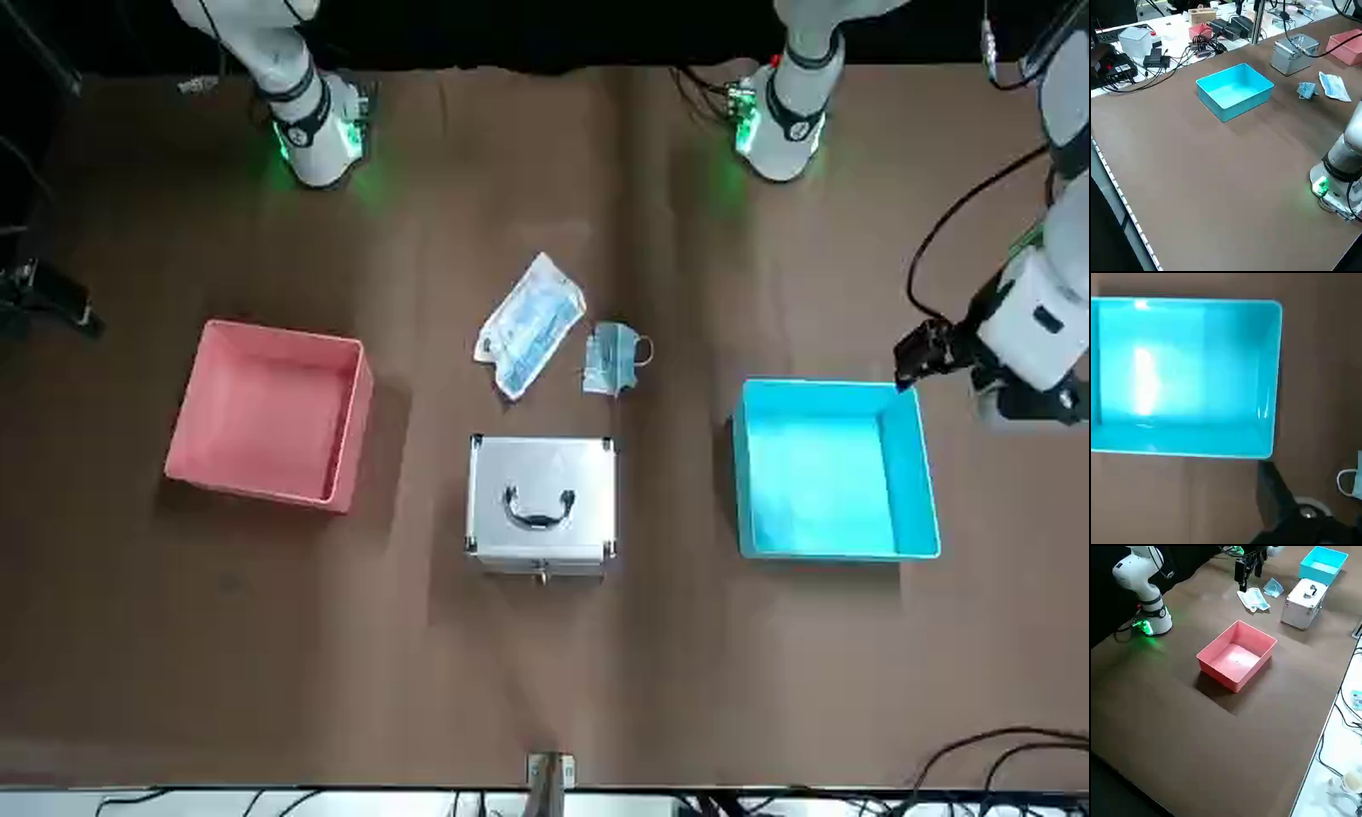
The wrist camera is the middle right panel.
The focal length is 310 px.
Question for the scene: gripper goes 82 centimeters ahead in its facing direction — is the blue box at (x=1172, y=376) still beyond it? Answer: No
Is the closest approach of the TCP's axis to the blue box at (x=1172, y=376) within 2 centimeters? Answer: No
